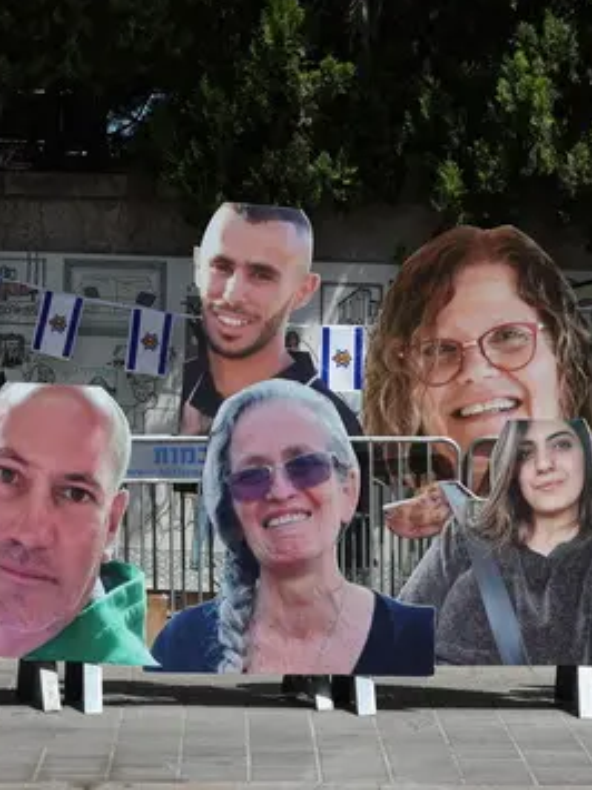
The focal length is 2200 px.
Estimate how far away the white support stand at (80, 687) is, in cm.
1034.4
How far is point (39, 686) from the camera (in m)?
10.445
